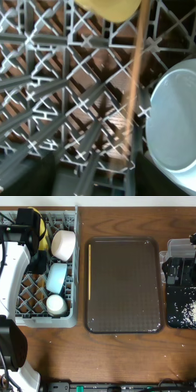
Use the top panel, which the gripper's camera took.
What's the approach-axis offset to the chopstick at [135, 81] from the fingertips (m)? 0.132 m.
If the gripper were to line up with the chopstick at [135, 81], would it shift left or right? Right.
